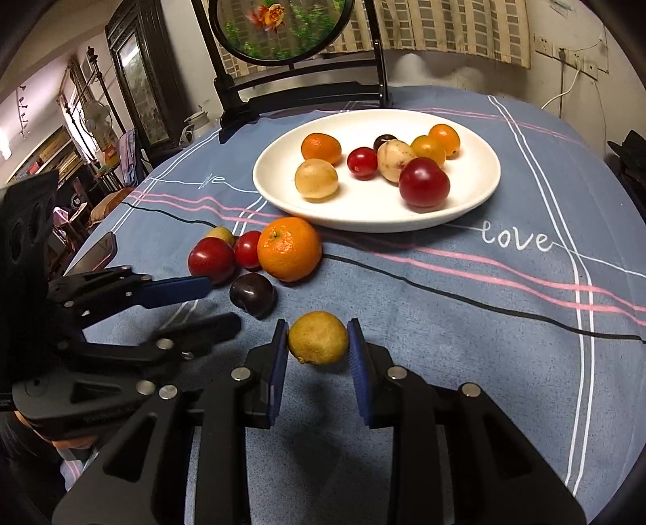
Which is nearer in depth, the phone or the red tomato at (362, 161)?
the red tomato
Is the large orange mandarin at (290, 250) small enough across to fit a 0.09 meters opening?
yes
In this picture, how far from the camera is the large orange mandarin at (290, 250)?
0.160 meters
